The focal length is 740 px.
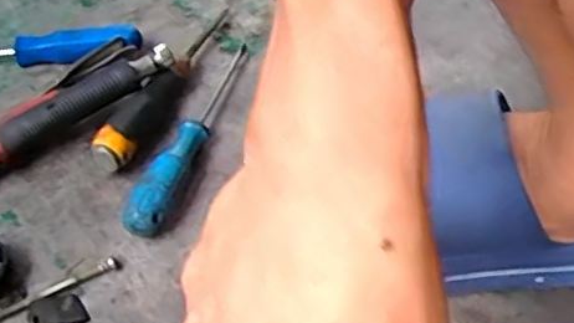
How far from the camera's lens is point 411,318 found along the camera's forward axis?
21.9 centimetres

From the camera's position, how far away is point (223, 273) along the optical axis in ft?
0.793

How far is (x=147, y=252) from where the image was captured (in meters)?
0.466

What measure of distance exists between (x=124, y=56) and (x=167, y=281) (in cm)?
18.9

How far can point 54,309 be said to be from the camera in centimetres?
42.8

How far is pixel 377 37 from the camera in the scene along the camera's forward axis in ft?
0.721

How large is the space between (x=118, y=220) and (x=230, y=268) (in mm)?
255

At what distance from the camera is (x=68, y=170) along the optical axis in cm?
51.3

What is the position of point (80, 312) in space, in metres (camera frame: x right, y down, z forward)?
(-0.121, 0.088, 0.431)

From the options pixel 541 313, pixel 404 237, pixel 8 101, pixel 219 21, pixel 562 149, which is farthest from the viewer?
pixel 219 21

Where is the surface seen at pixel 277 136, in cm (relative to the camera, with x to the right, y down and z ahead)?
(-0.3, -0.8, 22.9)

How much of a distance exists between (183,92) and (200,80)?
2.1 cm

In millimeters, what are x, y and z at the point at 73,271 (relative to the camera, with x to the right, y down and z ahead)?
(-131, 68, 454)

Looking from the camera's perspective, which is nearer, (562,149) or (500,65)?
(562,149)

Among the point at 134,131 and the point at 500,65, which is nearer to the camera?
the point at 134,131

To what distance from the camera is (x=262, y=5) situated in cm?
63.7

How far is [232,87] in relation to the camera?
56.7cm

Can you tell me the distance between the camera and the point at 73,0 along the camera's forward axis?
0.647m

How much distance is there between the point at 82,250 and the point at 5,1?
0.961 ft

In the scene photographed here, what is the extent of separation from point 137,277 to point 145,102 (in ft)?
0.421

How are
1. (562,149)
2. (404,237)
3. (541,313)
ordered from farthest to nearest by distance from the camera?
1. (541,313)
2. (562,149)
3. (404,237)

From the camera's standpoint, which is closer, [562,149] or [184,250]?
[562,149]

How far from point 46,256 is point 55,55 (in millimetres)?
190
